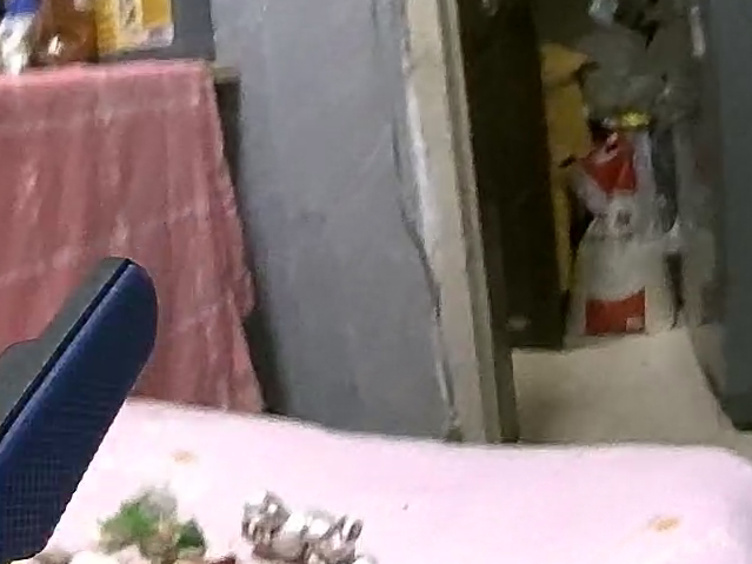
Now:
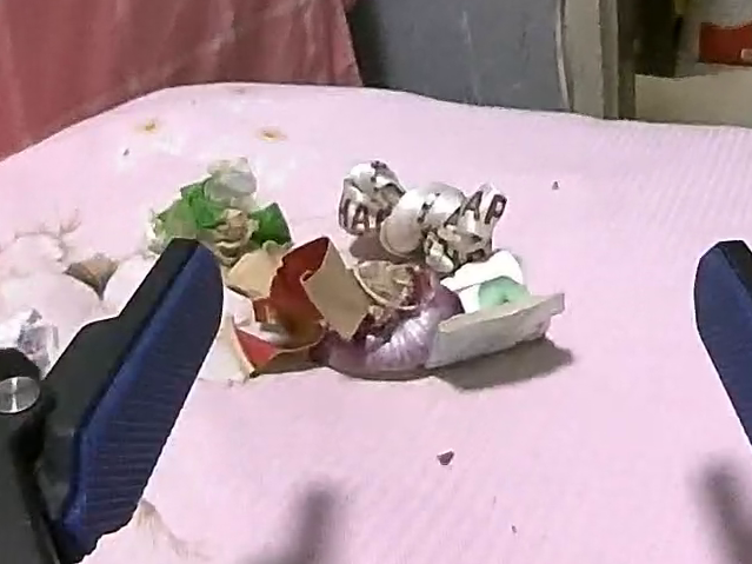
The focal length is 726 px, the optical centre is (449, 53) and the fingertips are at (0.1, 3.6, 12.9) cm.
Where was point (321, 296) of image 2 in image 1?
out of view
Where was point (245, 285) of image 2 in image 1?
out of view
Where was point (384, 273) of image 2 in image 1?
out of view
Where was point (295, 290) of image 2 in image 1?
out of view
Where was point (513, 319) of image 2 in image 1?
out of view
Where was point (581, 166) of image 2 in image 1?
[426, 488]
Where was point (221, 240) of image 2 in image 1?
[155, 545]
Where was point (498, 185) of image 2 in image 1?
[359, 510]
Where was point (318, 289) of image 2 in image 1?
out of view
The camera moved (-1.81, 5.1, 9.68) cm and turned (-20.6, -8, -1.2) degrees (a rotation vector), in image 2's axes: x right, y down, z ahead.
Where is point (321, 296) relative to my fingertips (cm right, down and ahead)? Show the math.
Same point in image 1: out of view, so can't triangulate
Depth ≈ 18.3 cm
Right of the camera ≈ -3.4 cm
Down from the camera ≈ 6.4 cm
From the fingertips = (right, down, depth) - fingertips = (-3.4, 6.4, 18.3) - (0.1, 3.6, 12.9) = (-3.5, 2.8, 5.4) cm
Between the fingers? no
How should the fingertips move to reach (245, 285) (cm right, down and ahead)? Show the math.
Same point in image 1: out of view, so can't triangulate
Depth ≈ 19.6 cm
Right of the camera ≈ -5.9 cm
Down from the camera ≈ 6.7 cm
From the fingertips = (right, down, depth) - fingertips = (-5.9, 6.7, 19.6) - (0.1, 3.6, 12.9) = (-6.0, 3.1, 6.7) cm
Between the fingers? no
